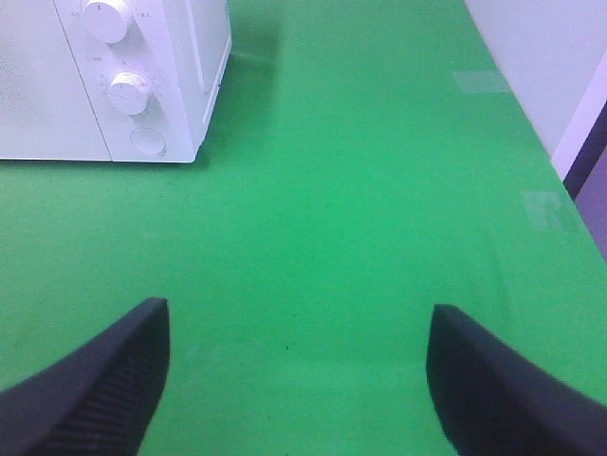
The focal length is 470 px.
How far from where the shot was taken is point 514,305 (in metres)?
0.413

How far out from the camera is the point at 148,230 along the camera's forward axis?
1.562 feet

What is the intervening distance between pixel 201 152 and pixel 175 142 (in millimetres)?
60

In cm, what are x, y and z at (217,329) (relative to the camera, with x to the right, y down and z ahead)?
(-7.2, 9.9, 39.8)

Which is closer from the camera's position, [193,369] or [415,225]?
[193,369]

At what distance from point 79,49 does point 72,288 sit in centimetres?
21.4

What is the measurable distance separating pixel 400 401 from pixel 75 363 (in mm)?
315

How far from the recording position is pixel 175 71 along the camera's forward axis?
44.5 centimetres

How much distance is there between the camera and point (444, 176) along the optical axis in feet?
1.743

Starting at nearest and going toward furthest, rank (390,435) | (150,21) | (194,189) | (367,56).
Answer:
(390,435)
(150,21)
(194,189)
(367,56)

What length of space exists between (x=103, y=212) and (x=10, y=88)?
0.145m

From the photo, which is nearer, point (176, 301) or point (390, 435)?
point (390, 435)

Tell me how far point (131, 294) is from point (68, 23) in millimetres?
241

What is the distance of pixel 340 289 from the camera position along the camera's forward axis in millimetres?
425

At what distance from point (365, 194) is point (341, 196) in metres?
0.026

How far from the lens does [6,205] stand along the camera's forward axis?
1.644 feet

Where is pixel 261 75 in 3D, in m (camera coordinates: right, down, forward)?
(-0.061, -0.194, 0.683)

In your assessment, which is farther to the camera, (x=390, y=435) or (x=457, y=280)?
(x=457, y=280)

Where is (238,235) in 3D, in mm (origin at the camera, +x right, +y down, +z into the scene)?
(-65, 24, 472)

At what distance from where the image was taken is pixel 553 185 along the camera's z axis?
0.519 meters

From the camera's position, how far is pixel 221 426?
344mm

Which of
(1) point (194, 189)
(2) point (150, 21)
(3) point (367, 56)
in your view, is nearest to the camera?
(2) point (150, 21)

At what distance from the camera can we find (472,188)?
20.33 inches
